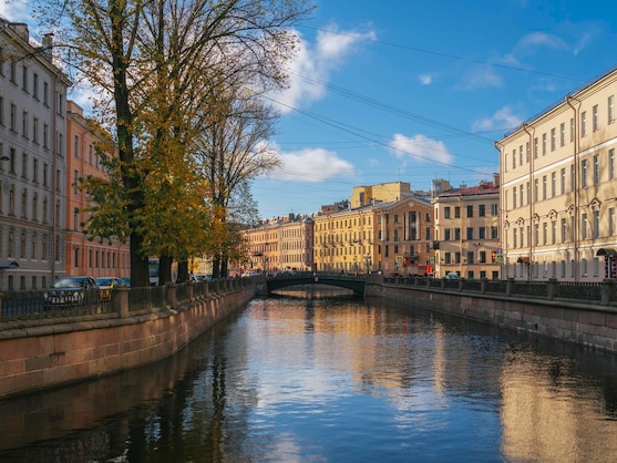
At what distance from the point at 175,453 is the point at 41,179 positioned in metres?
50.4

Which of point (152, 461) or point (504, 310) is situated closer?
point (152, 461)

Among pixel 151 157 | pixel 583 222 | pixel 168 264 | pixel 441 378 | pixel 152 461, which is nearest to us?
pixel 152 461

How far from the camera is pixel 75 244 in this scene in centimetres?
6873

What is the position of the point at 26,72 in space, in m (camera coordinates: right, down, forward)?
(-20.16, -11.35, 55.00)

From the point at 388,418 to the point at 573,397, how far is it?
18.9 feet

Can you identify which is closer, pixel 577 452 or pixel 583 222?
pixel 577 452

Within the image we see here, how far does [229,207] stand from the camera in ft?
179

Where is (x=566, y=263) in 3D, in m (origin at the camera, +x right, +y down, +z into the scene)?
(18.97, 2.32, 56.09)

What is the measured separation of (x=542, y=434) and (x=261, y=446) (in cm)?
554

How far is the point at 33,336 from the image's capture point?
1848 centimetres

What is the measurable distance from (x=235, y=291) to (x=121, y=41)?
3910cm

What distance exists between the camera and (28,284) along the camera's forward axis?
54779mm

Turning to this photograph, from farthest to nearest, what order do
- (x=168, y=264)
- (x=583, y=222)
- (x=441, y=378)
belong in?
(x=583, y=222) > (x=168, y=264) > (x=441, y=378)

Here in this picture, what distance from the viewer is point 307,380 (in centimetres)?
2241

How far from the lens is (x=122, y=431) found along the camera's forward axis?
15.2m

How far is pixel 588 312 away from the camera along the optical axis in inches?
1188

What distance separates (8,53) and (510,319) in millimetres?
27646

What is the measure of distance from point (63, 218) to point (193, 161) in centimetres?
3808

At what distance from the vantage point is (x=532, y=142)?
2539 inches

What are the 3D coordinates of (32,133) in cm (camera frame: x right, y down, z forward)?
(-2042, -726, 5704)

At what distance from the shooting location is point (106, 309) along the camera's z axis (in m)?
22.9

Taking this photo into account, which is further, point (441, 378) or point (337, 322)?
point (337, 322)
